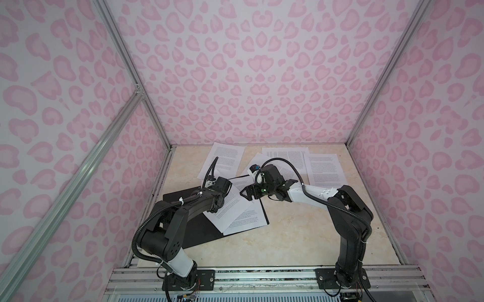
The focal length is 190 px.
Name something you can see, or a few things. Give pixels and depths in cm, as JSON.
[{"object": "aluminium frame diagonal bar", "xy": [101, 151], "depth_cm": 67.6}]
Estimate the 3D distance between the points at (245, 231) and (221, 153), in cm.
51.9
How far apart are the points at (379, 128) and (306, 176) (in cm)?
45.6
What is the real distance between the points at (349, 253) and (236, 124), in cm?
85.4
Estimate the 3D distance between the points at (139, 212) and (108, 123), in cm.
45.9
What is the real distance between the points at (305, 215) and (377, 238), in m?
0.326
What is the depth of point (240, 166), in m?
1.123
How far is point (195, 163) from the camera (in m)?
1.145
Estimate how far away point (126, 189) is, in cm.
87.5
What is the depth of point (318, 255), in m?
0.811
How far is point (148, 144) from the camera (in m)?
1.065
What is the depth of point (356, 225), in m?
0.498
